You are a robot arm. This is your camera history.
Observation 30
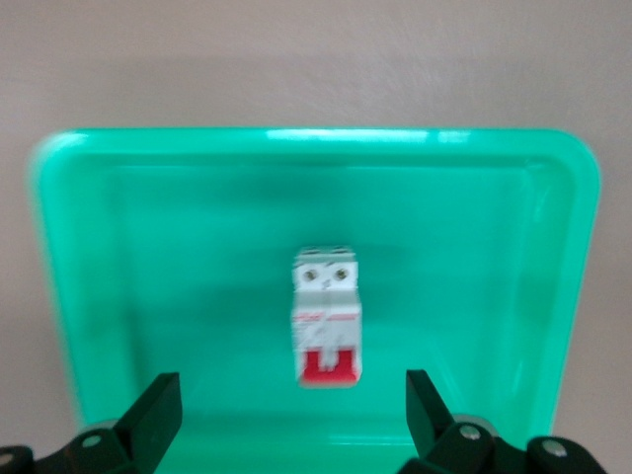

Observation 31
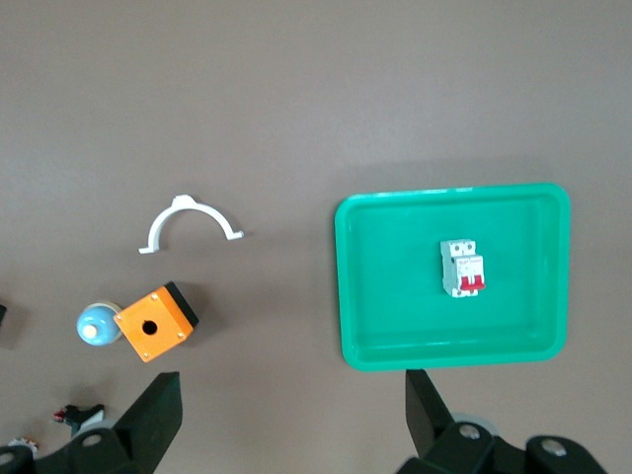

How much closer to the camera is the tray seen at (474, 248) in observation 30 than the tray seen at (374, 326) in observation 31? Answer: 324 millimeters.
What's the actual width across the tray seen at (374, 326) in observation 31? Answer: 335 millimeters.
